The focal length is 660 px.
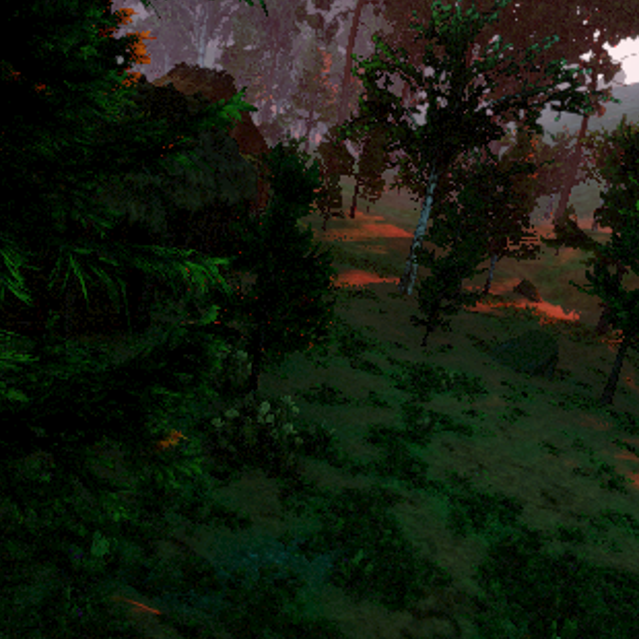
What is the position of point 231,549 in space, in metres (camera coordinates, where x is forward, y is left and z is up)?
(10.78, 1.40, -3.83)

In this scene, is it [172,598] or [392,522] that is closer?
[172,598]

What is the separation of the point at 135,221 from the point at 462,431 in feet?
34.0

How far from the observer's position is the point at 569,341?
99.1 feet

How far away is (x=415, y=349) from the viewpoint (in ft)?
83.5

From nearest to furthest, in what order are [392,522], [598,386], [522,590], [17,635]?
1. [17,635]
2. [522,590]
3. [392,522]
4. [598,386]

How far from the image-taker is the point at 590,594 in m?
11.4

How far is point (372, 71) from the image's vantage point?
32.7m

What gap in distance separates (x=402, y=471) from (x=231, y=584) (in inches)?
239

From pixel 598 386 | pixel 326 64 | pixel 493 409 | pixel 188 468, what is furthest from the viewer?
pixel 326 64

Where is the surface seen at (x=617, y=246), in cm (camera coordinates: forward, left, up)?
(2356, -1105, 264)

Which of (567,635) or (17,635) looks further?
(567,635)

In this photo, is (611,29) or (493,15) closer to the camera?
(493,15)

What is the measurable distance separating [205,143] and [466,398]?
524 inches

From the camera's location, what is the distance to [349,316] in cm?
2840

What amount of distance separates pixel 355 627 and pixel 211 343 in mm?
5528

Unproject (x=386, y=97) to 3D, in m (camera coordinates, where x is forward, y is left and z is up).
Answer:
(32.63, -3.42, 10.30)

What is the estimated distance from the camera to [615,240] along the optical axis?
75.6ft

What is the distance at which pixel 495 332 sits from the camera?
1190 inches

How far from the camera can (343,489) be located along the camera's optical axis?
13338 millimetres

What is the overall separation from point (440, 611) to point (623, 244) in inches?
683

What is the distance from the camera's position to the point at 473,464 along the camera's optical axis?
53.0ft

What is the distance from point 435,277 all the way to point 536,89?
405 inches
